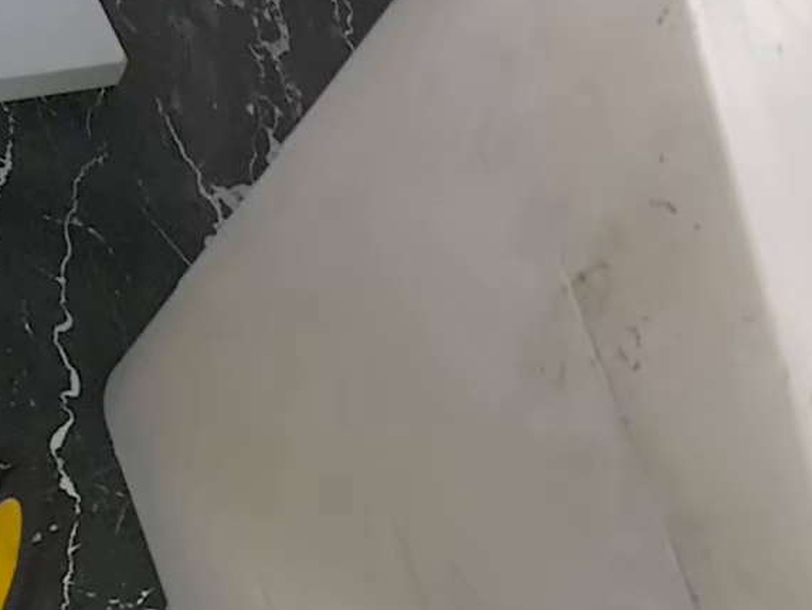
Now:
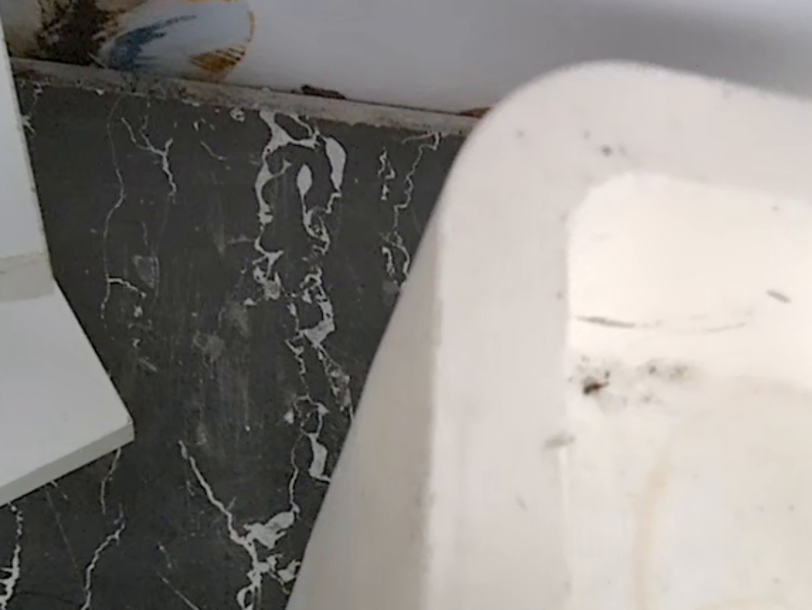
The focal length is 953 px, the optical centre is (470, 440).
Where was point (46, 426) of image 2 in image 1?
[46, 37]
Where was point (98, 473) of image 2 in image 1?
[84, 102]
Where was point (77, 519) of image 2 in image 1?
[64, 136]
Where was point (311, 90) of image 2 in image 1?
out of view
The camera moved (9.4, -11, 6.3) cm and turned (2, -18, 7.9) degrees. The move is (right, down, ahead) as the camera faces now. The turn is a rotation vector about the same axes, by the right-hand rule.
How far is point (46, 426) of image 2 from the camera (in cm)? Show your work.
Same point in image 1: (46, 37)
Lens distortion: small, but non-square pixels can throw off triangulation
Depth: about 33.8 cm
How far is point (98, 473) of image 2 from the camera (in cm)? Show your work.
Same point in image 1: (84, 102)
Lens distortion: small, but non-square pixels can throw off triangulation
Depth: about 35.1 cm
